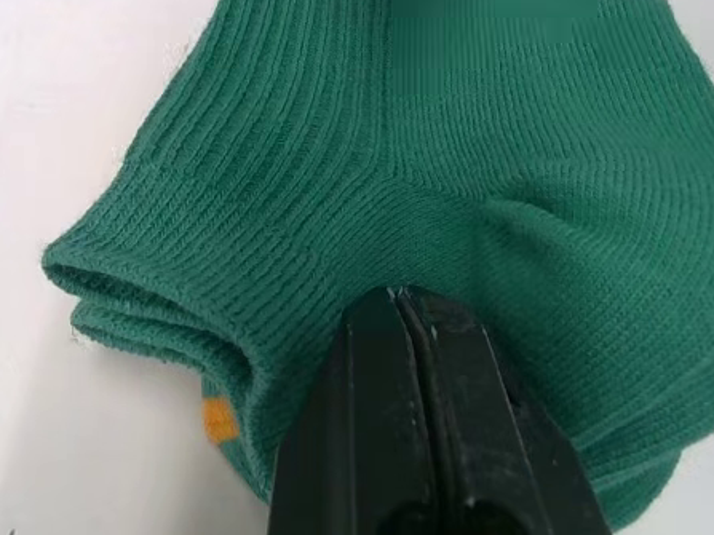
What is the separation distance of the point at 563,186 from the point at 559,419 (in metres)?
0.034

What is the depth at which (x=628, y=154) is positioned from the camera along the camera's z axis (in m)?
0.091

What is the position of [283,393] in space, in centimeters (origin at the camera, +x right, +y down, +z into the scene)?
(-0.9, 1.6, 8.0)

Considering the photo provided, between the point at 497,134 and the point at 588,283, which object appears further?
the point at 497,134

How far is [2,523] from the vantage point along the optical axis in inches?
3.80

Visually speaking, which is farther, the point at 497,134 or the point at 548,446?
the point at 497,134

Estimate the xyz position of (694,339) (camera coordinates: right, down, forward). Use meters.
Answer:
(0.039, 0.008, 0.074)

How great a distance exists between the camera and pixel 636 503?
3.21 inches

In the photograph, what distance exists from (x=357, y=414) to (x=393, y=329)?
0.048ft

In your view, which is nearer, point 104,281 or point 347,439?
point 347,439

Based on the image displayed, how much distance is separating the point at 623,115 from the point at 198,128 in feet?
0.218

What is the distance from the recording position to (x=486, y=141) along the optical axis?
104 mm

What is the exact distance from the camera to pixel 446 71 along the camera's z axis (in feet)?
0.363

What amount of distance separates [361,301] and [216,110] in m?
0.039

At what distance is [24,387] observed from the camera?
4.11 inches

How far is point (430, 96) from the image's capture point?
0.355 feet

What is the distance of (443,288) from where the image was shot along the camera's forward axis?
0.094 m

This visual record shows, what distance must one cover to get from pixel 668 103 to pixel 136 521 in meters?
0.104

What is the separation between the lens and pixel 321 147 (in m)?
0.100

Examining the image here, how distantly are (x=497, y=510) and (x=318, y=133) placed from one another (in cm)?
6.5

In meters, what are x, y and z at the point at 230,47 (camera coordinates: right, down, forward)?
(-0.021, -0.037, 0.104)
